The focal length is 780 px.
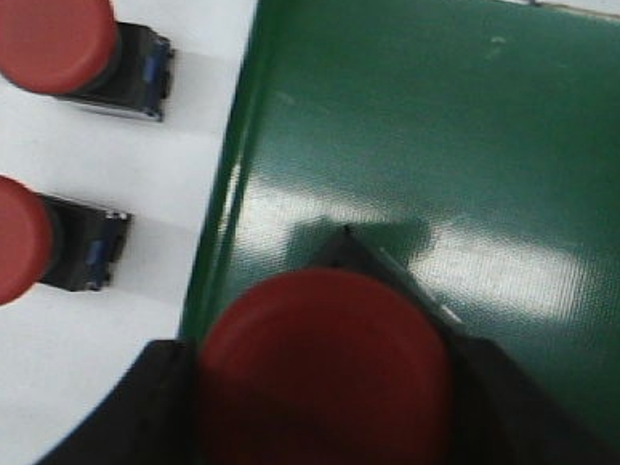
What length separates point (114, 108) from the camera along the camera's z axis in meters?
0.274

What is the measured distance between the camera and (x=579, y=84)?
0.712 feet

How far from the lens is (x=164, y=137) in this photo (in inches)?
11.76

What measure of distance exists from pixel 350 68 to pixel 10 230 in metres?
0.107

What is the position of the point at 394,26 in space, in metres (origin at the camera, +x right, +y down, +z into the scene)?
(0.024, -0.058, 0.221)

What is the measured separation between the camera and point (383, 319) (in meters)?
0.112

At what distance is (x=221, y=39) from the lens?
0.975ft

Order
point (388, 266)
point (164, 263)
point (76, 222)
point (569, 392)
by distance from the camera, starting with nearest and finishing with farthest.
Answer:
point (388, 266)
point (569, 392)
point (76, 222)
point (164, 263)

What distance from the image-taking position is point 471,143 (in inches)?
8.64

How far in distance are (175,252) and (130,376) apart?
19.3 centimetres

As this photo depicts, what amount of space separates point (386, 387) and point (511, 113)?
0.425ft

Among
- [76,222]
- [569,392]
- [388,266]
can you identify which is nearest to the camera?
[388,266]

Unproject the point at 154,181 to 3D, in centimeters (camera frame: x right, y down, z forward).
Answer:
(-5.9, -1.9, 29.9)

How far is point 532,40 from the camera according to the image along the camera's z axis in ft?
0.716

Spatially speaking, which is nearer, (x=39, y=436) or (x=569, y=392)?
(x=569, y=392)

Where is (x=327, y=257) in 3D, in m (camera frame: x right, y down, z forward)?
(0.004, 0.005, 0.174)

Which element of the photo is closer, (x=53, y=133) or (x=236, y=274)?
(x=236, y=274)

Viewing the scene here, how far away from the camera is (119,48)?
9.76 inches

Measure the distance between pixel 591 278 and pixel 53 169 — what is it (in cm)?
19.9

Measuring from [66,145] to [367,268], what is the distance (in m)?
0.169

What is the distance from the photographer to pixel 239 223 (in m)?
0.225

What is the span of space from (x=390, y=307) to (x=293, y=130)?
11.7cm

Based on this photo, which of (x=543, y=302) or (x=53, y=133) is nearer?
(x=543, y=302)
